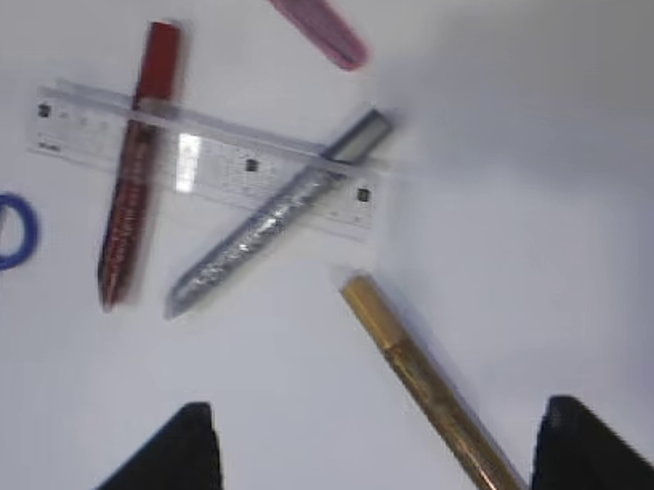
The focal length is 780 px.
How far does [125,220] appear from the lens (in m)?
0.355

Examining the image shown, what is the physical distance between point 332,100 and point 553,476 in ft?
0.839

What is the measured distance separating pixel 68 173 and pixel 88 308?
0.063m

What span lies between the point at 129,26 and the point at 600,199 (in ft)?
0.728

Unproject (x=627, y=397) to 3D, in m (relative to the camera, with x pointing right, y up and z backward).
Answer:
(0.120, -0.061, -0.307)

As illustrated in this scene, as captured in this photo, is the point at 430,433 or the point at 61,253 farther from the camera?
the point at 61,253

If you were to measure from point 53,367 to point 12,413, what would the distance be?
0.103ft

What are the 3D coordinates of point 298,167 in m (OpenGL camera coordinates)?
(-0.012, 0.032, -0.331)

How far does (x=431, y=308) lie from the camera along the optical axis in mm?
329

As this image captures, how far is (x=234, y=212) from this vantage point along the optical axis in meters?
0.352

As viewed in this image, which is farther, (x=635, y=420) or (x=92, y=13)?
(x=92, y=13)

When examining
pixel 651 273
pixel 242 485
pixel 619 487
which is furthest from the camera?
pixel 242 485

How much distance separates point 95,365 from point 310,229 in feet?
0.395

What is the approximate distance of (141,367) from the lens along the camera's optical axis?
0.365 meters

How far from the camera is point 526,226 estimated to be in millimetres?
318

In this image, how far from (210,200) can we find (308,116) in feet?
0.191

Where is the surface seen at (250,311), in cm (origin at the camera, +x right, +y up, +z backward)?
(-3.4, -3.0, -35.1)

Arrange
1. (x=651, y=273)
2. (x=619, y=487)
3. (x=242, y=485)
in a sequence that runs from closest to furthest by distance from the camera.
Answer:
1. (x=619, y=487)
2. (x=651, y=273)
3. (x=242, y=485)

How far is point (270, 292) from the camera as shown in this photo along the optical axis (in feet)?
1.143

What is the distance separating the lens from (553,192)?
12.39 inches

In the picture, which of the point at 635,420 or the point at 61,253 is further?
the point at 61,253

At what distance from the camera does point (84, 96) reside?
373 millimetres

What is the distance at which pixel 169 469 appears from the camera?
9.6cm
